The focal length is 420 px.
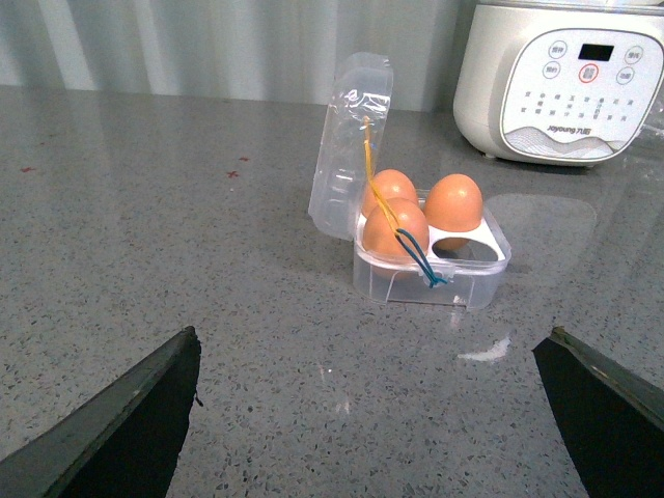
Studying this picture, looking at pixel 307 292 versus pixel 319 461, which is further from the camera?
pixel 307 292

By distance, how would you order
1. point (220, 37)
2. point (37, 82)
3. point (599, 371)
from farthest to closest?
point (37, 82)
point (220, 37)
point (599, 371)

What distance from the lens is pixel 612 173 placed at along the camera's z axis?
1.637ft

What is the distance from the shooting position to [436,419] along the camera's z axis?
196 millimetres

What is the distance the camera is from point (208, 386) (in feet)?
0.677

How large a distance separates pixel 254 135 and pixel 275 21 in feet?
0.781

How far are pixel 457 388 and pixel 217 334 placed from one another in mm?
134

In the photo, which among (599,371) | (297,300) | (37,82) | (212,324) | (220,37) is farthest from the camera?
(37,82)

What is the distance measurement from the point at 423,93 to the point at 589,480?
70.8cm

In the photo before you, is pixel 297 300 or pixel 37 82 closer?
pixel 297 300

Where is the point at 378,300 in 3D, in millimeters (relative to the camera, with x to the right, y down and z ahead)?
(30, 29, 269)

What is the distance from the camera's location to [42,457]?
0.060 meters

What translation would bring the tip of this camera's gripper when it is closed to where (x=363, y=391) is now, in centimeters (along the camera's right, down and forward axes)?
(0.7, 4.7, 10.6)

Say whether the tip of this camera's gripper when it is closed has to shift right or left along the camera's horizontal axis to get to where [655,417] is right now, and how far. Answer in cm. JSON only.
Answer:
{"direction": "right", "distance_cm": 4.6}

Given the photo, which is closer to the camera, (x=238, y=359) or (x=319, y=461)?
(x=319, y=461)

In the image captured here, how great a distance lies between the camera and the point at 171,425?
8.5 centimetres

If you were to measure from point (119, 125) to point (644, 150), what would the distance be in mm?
746

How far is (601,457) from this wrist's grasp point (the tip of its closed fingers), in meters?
0.052

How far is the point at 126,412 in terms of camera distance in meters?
0.070

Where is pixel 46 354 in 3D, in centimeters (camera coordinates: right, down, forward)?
(-15.2, 5.3, 21.8)

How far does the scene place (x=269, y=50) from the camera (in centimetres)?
68.7

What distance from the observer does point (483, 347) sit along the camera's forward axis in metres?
0.239

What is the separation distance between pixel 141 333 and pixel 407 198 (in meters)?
0.186

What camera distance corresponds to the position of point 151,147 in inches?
19.65

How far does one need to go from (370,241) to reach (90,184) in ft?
0.984

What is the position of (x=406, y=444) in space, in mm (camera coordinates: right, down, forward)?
(34, 85, 185)

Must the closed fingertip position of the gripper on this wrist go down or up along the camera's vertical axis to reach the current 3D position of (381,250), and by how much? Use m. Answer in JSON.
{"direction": "up", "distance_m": 0.024}
